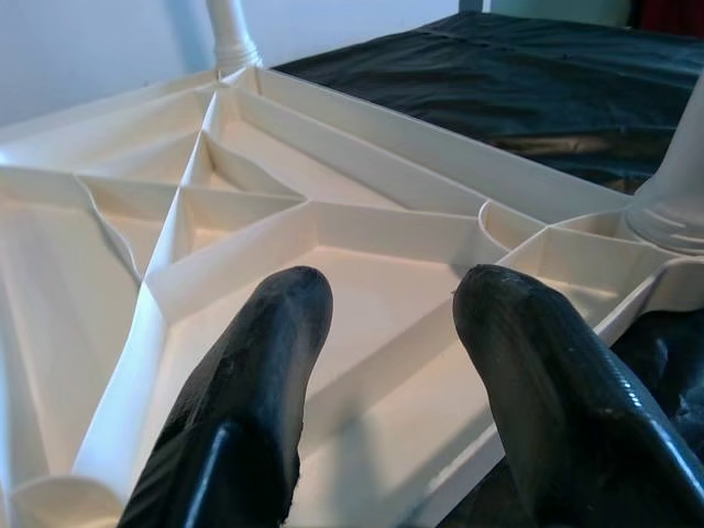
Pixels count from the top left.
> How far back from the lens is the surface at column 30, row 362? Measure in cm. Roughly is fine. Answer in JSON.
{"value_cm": 20}
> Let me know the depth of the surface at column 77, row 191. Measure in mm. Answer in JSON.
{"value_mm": 299}
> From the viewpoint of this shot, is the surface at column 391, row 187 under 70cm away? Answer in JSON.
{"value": true}
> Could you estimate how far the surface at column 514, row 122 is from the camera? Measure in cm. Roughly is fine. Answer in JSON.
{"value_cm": 39}
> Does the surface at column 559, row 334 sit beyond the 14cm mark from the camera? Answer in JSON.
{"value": false}
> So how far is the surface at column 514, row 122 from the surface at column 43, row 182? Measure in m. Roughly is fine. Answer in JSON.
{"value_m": 0.37}
